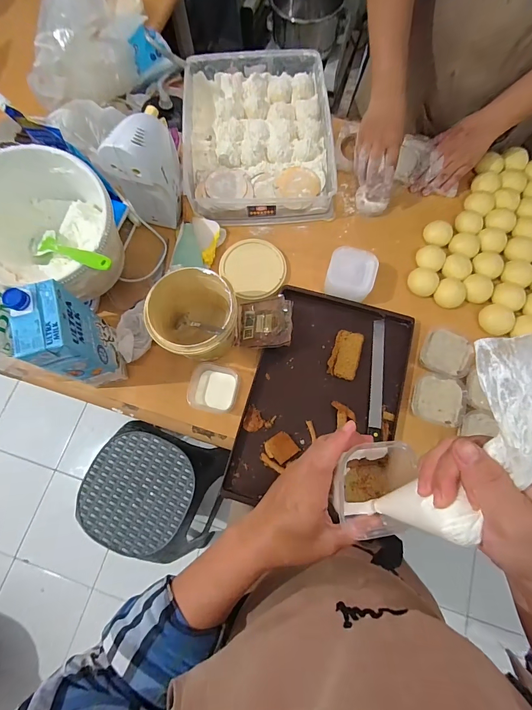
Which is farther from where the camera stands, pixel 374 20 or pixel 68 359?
pixel 374 20

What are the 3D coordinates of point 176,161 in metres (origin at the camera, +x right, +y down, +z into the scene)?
(-0.168, -0.363, 0.633)

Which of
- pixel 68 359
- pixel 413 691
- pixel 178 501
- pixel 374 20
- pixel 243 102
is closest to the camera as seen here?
pixel 413 691

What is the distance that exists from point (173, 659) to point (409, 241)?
0.697 m

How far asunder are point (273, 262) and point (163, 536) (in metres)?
0.657

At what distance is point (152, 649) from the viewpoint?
10.84 inches

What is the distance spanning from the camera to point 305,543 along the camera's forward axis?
27.8cm

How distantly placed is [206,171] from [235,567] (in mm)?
677

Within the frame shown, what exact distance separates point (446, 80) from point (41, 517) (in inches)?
66.58

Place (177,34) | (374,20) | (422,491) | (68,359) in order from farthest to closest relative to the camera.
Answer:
(177,34), (374,20), (68,359), (422,491)

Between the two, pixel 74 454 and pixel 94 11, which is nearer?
pixel 94 11

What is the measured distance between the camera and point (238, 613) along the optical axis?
32.2 cm

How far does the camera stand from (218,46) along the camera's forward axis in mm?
1661

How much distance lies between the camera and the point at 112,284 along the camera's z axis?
23.85 inches

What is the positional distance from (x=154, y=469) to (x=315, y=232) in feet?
2.154

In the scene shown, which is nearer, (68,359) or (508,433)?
(508,433)

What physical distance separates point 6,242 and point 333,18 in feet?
5.748

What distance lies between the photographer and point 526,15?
521 mm

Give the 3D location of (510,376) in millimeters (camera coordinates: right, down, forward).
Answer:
(137, 12, 189)

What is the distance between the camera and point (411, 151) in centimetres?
70.8

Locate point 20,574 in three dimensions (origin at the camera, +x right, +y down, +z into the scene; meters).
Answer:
(-0.839, 0.751, 1.153)

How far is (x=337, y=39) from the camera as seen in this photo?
5.102ft

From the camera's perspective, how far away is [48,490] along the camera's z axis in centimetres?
124.3
